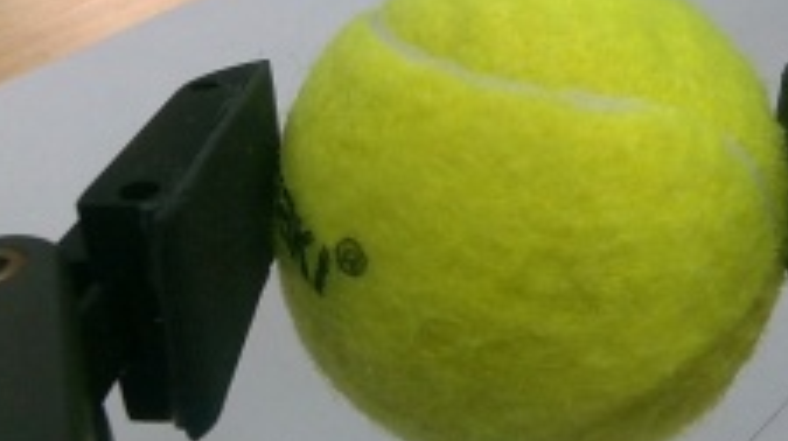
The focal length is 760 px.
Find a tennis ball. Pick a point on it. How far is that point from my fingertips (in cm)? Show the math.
Where the fingertips would meet: pixel (509, 149), depth ~ 10.8 cm
Tennis ball: pixel (534, 204), depth ~ 6.6 cm
Forward = object depth - fingertip depth = 6.6 - 10.8 = -4.2 cm
Right of the fingertips ~ 0.0 cm
Down from the fingertips ~ 0.7 cm
Straight-line distance = sqrt(forward**2 + right**2 + down**2) = sqrt((-4.2)**2 + 0.0**2 + 0.7**2) = 4.3 cm
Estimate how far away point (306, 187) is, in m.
0.076
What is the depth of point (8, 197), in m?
0.286
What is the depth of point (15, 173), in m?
0.293
